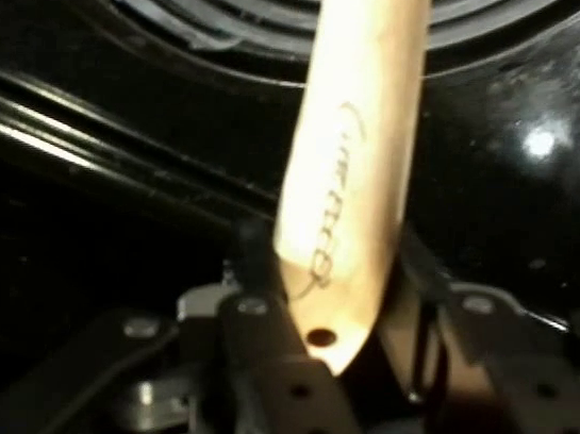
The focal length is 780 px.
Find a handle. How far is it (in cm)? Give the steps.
Pixel: (343, 198)
Edges: (307, 79), (419, 98)
Apparent span = √((419 - 307)² + (98 - 79)²) = 114 px
Physical span ≈ 2.2 cm
Depth = focal length · physical span / apparent span = 780 · 2.2 / 114 = 15.1 cm
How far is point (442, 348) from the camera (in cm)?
12.7
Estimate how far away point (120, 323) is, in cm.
11.9
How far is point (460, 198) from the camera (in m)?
0.351
